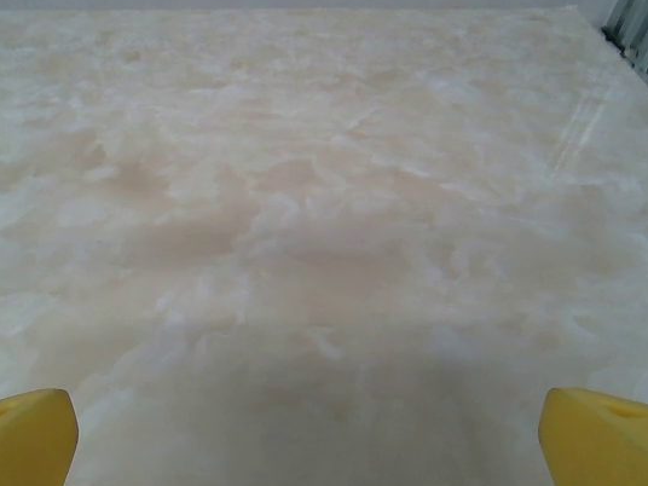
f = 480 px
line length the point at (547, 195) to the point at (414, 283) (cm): 10.0
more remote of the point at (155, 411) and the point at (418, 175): point at (418, 175)
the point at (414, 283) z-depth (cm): 21.8
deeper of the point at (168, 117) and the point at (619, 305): point at (168, 117)
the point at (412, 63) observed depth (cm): 34.8
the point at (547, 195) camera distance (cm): 25.9
